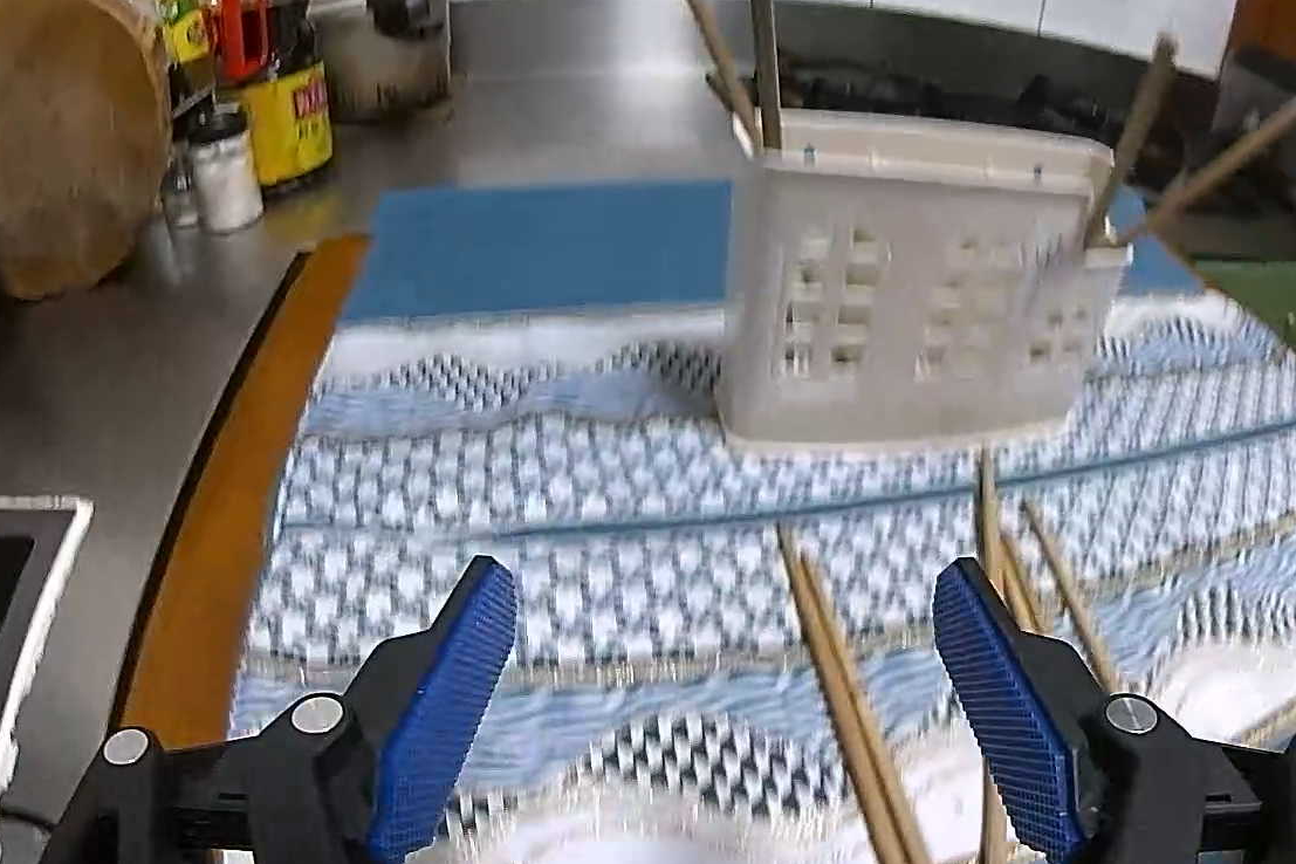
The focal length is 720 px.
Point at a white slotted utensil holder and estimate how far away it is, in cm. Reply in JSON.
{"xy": [917, 304], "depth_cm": 29.4}
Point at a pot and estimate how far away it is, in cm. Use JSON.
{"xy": [396, 29], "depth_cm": 64.3}
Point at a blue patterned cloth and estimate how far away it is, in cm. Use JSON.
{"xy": [542, 468], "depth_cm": 31.4}
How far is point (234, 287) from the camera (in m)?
0.459
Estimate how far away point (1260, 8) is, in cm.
102.4
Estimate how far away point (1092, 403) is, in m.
0.387
